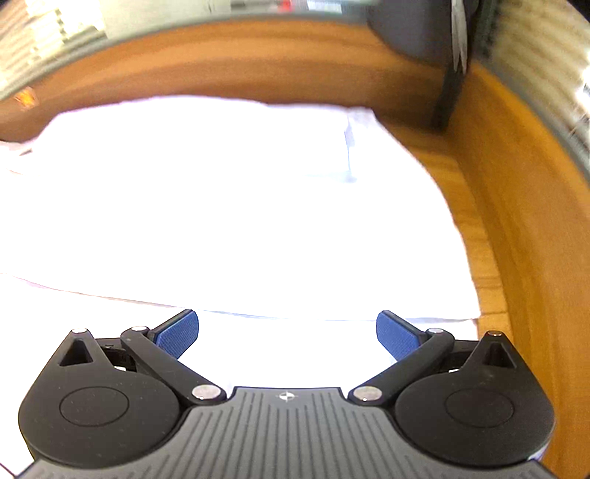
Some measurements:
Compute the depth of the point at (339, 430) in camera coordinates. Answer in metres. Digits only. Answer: 0.046
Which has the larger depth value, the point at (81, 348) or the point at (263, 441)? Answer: point at (81, 348)
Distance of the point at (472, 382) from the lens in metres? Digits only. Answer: 0.054
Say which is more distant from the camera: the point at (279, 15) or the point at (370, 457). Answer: point at (279, 15)
